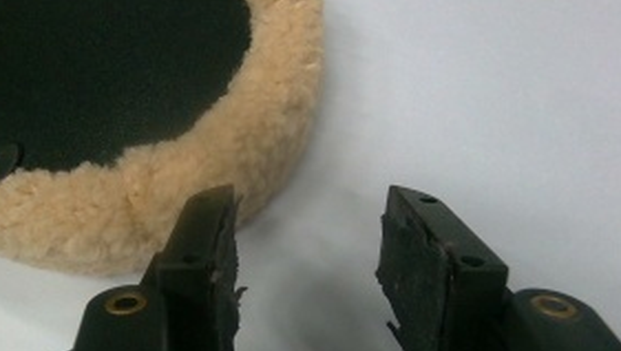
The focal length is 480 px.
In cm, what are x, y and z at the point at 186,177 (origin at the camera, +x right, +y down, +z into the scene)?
(-2.9, 0.1, 11.1)

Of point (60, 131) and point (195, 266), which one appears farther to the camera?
point (60, 131)

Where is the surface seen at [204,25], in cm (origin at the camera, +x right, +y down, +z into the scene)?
(-3.1, -4.3, 13.8)

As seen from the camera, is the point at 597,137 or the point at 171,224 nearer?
the point at 171,224

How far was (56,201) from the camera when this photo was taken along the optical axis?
0.108m

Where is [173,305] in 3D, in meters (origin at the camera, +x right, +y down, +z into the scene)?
(-0.020, 0.019, 0.069)

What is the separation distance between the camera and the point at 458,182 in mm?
142

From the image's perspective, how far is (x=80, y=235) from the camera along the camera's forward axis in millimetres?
105

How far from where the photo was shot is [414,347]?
0.084 metres

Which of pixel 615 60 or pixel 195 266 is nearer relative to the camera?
pixel 195 266

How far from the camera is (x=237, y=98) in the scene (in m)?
0.122

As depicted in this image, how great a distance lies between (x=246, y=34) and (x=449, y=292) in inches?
3.64

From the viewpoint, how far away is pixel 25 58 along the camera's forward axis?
0.441 ft

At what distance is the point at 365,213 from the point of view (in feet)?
0.450

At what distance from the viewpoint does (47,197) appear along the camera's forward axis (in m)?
0.108

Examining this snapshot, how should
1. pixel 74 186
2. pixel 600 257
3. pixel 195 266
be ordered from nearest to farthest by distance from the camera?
pixel 195 266 < pixel 74 186 < pixel 600 257

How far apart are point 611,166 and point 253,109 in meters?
0.102

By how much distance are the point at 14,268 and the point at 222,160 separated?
7.3 centimetres

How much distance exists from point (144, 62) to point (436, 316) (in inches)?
4.00

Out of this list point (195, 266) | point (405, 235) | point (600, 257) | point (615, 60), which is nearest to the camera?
point (195, 266)

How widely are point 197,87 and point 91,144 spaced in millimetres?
31

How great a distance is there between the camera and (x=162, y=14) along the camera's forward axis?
0.465 feet
